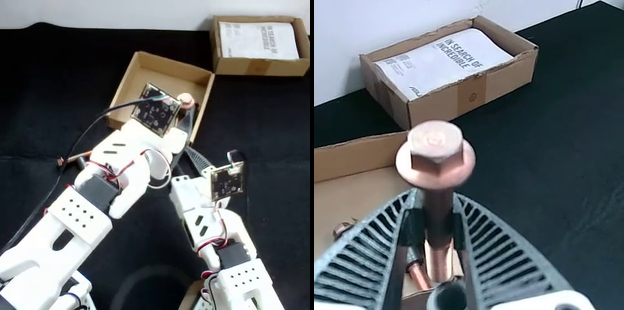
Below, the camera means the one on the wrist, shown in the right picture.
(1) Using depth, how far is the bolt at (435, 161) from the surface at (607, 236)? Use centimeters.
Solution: 27.6 cm
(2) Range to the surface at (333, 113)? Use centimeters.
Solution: 43.6 cm
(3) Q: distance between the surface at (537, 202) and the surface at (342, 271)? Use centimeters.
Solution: 27.5 cm
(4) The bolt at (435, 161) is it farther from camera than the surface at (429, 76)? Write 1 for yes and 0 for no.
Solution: 0
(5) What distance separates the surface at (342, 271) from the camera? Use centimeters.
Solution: 8.8 cm
